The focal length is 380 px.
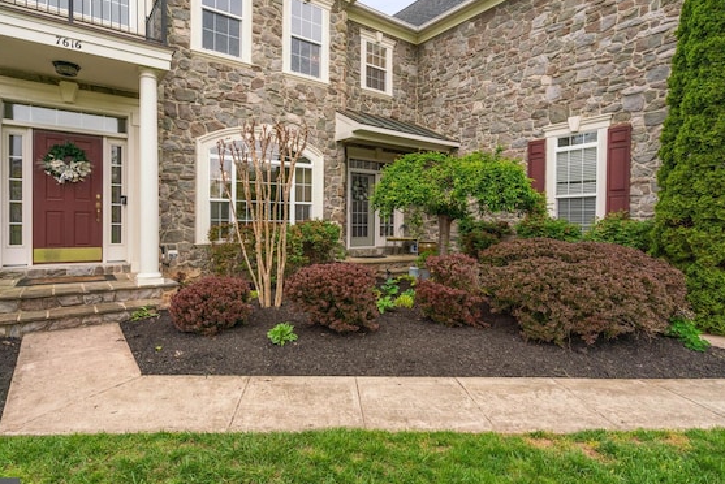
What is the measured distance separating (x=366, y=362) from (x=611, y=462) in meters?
2.07

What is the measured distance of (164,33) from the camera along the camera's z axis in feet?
18.2

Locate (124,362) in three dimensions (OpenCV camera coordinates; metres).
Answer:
(-2.36, 1.19, 3.72)

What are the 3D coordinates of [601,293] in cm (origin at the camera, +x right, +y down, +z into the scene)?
(257, 55, 426)

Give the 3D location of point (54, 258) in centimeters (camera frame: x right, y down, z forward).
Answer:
(-491, 25, 588)

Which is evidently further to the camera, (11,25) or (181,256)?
(181,256)

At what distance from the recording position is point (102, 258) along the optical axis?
6283mm

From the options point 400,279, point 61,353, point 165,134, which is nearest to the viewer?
point 61,353

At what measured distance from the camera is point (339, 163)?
8.60 m

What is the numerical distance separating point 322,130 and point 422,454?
715 cm

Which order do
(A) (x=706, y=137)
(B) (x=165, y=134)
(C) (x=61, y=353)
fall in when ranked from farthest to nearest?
(B) (x=165, y=134) → (A) (x=706, y=137) → (C) (x=61, y=353)

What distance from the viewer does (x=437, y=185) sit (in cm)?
653

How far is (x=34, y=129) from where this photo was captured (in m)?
5.64

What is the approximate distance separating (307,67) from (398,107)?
340cm

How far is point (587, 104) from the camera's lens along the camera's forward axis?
25.6ft

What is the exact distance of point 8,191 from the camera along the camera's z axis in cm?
552

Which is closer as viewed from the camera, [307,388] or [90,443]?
[90,443]

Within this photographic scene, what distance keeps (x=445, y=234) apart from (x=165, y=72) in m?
5.43

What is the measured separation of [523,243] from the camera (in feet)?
18.3

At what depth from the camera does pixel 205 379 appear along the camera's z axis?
340 cm

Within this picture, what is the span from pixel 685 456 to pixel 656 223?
13.8ft

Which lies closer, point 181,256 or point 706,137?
point 706,137

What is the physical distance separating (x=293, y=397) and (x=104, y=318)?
344 centimetres
